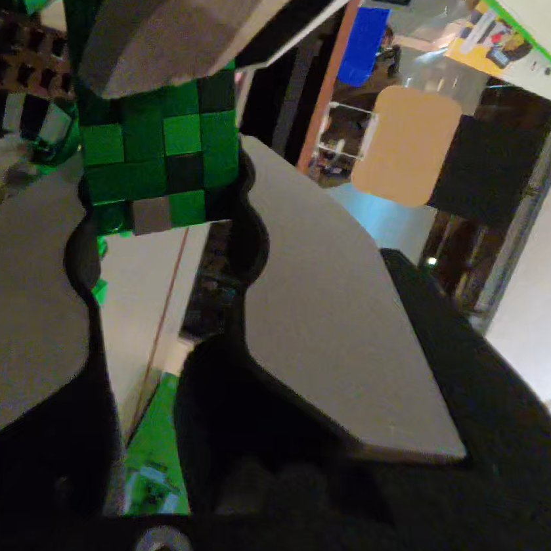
The range from the camera to the column @ (155, 152) is 10 cm.
The camera's distance to the spot at (517, 258) comes out to 401 cm.
The distance between the lens and the spot at (53, 192) is 10 cm.
